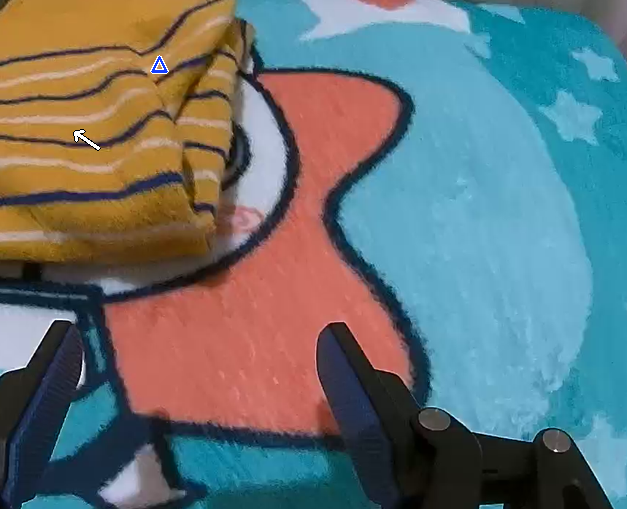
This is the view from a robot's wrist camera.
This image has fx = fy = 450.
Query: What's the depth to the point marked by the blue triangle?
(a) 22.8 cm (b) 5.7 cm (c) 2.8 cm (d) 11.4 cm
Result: a
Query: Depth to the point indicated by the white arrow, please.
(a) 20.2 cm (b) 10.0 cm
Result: a
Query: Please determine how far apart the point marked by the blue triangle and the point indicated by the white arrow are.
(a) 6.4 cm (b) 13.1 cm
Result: a
